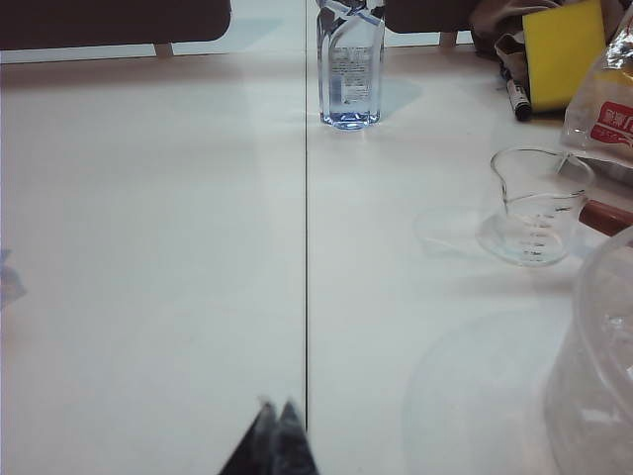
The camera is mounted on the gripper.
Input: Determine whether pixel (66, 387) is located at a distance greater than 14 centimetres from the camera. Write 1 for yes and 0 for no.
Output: 1
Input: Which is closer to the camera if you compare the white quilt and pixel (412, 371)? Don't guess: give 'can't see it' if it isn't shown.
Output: can't see it
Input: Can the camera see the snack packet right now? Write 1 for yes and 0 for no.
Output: 1
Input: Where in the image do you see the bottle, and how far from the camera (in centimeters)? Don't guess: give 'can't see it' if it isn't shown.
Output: (349, 69), 42 centimetres
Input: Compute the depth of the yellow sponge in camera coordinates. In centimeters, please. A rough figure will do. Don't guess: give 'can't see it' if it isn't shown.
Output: 44
